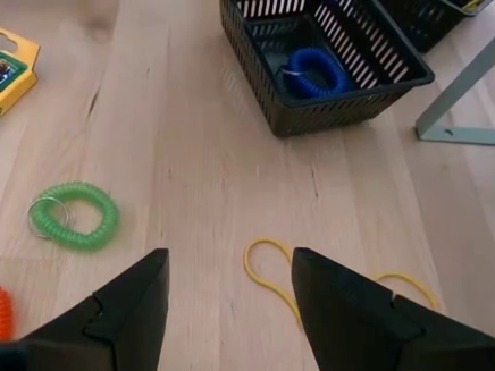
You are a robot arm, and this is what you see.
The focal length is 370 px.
Work out how much the end effector should move sideways and vertically to point at the coil at x=313, y=70. -> right: 8.3 cm, up: 5.0 cm
If the gripper moves 13 cm in the direction it points, is it still short of the coil at x=313, y=70, or not? -> yep
